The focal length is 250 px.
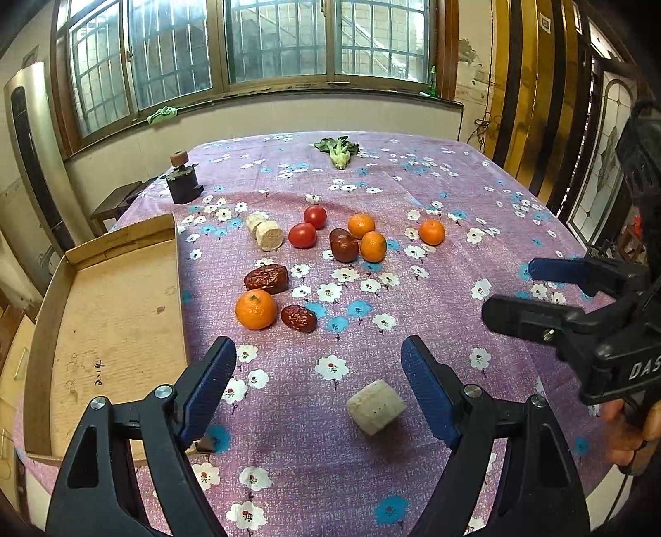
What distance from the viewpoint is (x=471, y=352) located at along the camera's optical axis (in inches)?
7.54

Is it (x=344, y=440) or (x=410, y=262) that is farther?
(x=410, y=262)

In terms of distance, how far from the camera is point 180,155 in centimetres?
36.6

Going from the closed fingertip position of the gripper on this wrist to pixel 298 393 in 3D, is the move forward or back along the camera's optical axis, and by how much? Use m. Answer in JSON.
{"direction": "forward", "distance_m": 0.046}

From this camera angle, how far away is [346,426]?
0.157 m

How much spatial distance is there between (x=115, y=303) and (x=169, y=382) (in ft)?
0.448

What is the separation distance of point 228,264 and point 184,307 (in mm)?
74

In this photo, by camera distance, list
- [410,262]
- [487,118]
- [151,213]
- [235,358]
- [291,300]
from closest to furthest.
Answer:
[235,358] < [291,300] < [410,262] < [151,213] < [487,118]

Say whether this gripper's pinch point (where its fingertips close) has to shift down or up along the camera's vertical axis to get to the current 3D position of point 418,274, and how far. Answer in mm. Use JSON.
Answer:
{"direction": "up", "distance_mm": 31}

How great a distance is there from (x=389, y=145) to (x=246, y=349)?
2.035 ft

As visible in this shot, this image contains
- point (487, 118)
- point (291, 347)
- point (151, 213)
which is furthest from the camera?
point (487, 118)

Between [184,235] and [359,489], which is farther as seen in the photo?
[184,235]

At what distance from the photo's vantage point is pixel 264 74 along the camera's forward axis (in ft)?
3.782

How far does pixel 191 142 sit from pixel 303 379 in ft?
4.939

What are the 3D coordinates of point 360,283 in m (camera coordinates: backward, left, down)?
(-0.257, -0.043, 0.013)

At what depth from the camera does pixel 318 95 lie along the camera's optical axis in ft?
3.636

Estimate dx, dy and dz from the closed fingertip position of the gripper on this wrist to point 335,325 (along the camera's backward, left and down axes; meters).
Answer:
(-0.092, -0.016, 0.013)

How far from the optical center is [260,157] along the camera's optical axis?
549mm

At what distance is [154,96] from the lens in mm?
1128

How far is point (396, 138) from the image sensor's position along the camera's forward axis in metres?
0.659

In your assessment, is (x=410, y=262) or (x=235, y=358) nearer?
(x=235, y=358)

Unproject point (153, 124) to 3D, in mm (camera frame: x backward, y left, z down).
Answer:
(-1091, 978, -866)

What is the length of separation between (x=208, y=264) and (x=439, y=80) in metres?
1.510

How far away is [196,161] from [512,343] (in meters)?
0.731

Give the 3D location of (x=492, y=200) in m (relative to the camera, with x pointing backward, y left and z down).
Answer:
(-0.396, -0.336, -0.136)

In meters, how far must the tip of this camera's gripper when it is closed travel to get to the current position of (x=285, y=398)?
0.077

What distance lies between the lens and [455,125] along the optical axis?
117.6cm
